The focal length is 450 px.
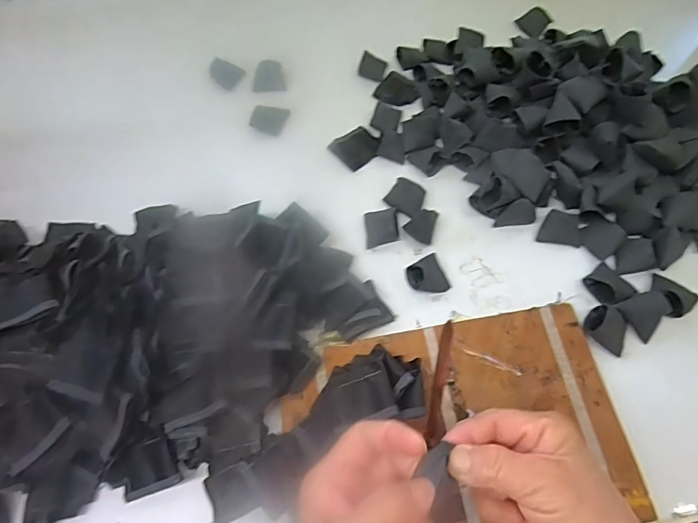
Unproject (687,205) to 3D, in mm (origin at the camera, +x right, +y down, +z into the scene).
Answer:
(325, -54, 406)

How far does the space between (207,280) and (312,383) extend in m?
0.127

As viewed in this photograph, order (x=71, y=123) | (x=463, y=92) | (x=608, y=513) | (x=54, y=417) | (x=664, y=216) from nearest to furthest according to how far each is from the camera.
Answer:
(x=608, y=513), (x=54, y=417), (x=664, y=216), (x=463, y=92), (x=71, y=123)

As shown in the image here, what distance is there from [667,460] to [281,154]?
1.593ft

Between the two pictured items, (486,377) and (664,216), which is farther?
(664,216)

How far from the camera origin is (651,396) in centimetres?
36.2

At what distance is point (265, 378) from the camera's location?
36.9 centimetres

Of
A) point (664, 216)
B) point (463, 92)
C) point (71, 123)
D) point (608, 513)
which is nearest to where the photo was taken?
point (608, 513)

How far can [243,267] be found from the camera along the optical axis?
1.308ft

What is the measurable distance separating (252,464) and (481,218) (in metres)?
0.317

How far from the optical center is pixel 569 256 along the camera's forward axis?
431mm

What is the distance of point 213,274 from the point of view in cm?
39.5

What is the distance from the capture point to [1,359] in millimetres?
372

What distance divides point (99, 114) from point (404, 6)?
449 millimetres

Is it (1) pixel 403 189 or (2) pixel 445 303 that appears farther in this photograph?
(1) pixel 403 189

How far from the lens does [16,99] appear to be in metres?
0.632

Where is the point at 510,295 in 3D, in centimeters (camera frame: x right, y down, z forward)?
(15.6, 3.2, 42.0)

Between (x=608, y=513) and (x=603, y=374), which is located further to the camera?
(x=603, y=374)

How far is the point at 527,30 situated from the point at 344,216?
1.261ft

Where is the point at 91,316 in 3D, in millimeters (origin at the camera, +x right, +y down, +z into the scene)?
(-210, 45, 382)

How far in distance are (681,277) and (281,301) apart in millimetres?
379

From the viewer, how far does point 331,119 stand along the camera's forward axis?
54.6 centimetres

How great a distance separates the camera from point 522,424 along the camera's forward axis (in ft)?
0.802
